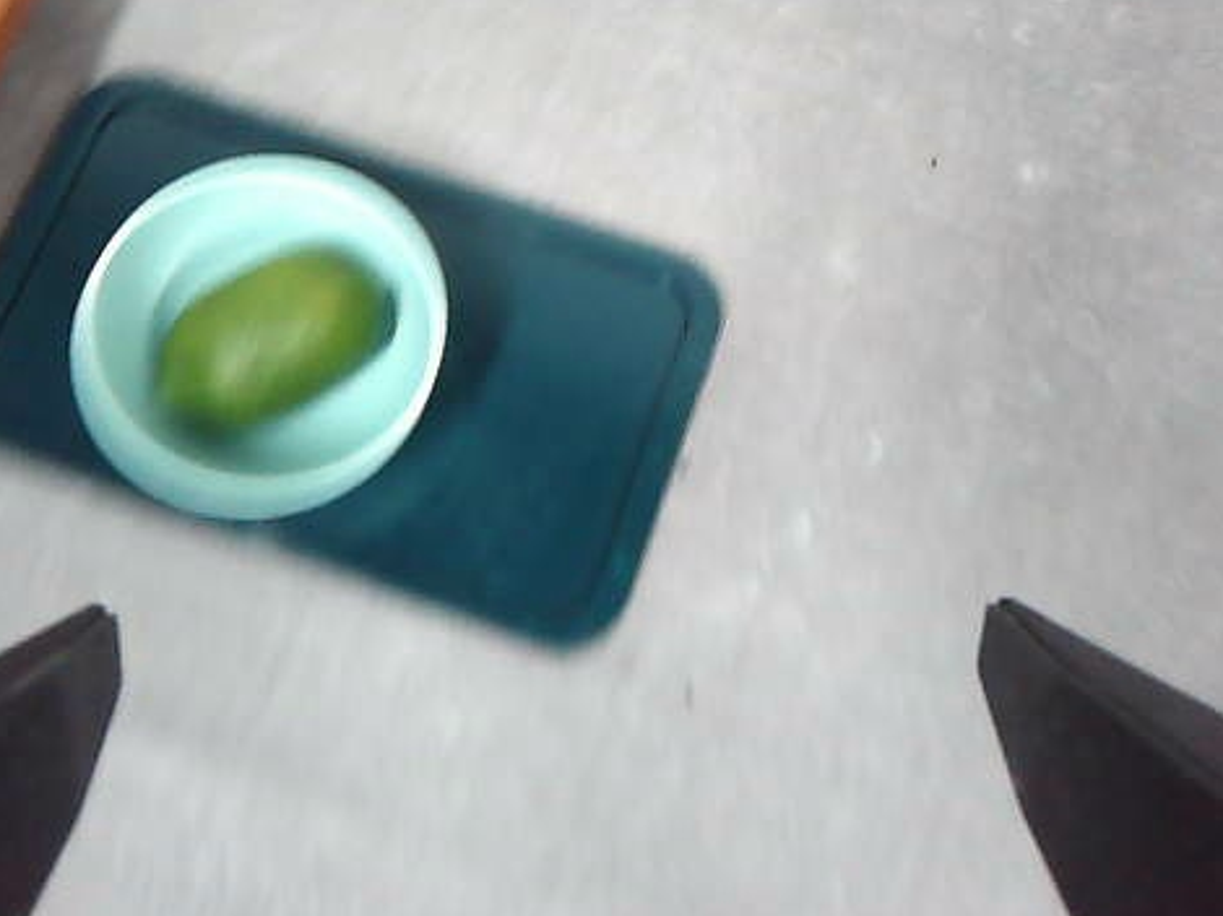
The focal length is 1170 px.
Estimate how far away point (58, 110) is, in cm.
47.3
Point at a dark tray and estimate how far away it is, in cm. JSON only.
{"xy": [513, 511], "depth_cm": 43.9}
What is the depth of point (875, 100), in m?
0.50
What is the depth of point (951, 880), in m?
0.42
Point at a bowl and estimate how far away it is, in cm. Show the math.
Location: (212, 225)
Edge pixels: (71, 336), (443, 336)
Size in the image = 443 − 71 = 372 px
Real size ≈ 12.1 cm
Depth = focal length × real size ÷ size in the image = 1170 × 12.1 ÷ 372 = 38.1 cm
